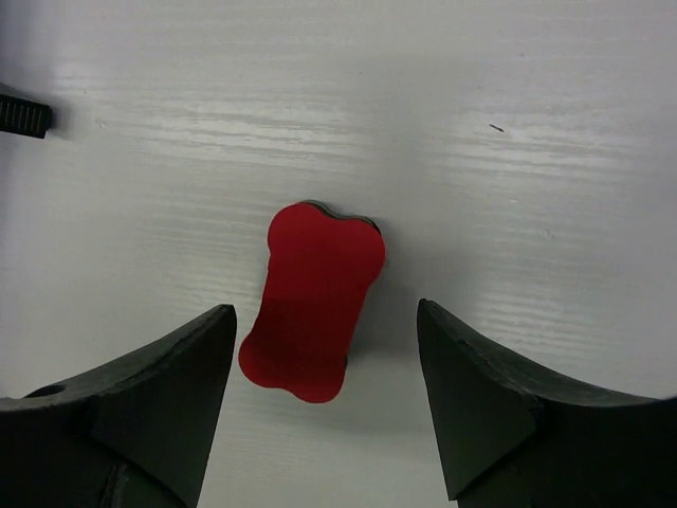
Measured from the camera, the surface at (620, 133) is 14 cm away.
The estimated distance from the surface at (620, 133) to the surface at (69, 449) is 17 cm.
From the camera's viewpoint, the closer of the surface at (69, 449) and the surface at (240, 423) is the surface at (69, 449).
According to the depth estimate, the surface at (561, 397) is 6 cm from the camera.
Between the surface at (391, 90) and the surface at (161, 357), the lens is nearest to the surface at (161, 357).
